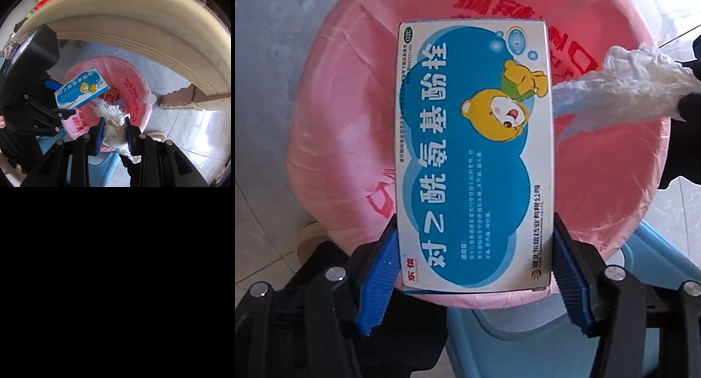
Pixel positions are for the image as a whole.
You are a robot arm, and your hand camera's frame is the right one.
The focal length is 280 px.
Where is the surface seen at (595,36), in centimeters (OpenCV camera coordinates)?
(11.0, -12.8, 19.7)

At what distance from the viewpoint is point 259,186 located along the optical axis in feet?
1.35

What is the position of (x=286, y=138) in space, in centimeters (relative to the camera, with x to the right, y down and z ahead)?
(-30.7, -7.4, 39.9)

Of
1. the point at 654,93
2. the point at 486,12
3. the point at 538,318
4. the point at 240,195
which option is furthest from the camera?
the point at 240,195

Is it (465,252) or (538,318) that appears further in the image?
(538,318)

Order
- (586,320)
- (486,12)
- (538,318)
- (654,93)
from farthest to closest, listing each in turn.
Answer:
(538,318) → (486,12) → (654,93) → (586,320)

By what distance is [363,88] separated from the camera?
219 mm

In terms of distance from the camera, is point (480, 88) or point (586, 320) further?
point (480, 88)

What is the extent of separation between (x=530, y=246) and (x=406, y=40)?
93mm

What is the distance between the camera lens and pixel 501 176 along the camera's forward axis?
10.0 centimetres

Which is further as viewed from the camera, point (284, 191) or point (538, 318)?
point (284, 191)

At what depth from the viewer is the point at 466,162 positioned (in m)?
0.10

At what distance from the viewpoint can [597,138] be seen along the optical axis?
0.25 metres

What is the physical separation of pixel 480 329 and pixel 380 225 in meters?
0.23

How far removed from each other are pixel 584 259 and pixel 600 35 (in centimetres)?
19.8

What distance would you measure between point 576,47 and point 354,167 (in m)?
0.23

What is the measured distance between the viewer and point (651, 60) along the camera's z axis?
9.1cm

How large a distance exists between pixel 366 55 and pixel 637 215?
0.819ft

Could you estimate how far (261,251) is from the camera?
1.457 ft

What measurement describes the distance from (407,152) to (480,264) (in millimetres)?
49

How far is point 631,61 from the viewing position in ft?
0.31

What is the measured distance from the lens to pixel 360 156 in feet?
0.70

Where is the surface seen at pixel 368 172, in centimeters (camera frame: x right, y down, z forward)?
(-8.1, -1.3, 22.0)
